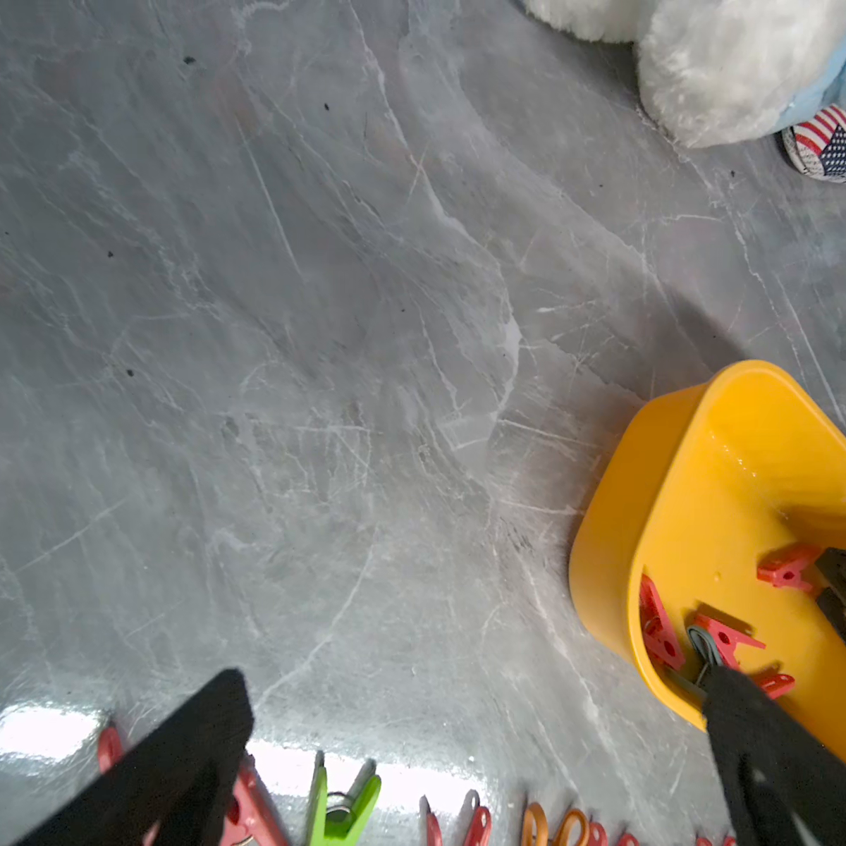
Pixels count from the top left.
**Question:** Is the red clothespin seen at (x=658, y=629) supposed to come closer to the camera or go farther from the camera to get to the white teddy bear seen at (x=742, y=65)?
(A) closer
(B) farther
**Answer:** A

**Question:** Moving left or right — which one takes the gripper away from the white teddy bear seen at (x=742, y=65)?
(A) right
(B) left
**Answer:** B

**Question:** In the frame, is the red clothespin seen at (x=658, y=629) left or right of the gripper jaws?
(A) left
(B) right
**Answer:** B

**Question:** If the white teddy bear seen at (x=742, y=65) were slid to the red clothespin seen at (x=658, y=629), which way would it move in the image, down or up?
(A) down
(B) up
**Answer:** A

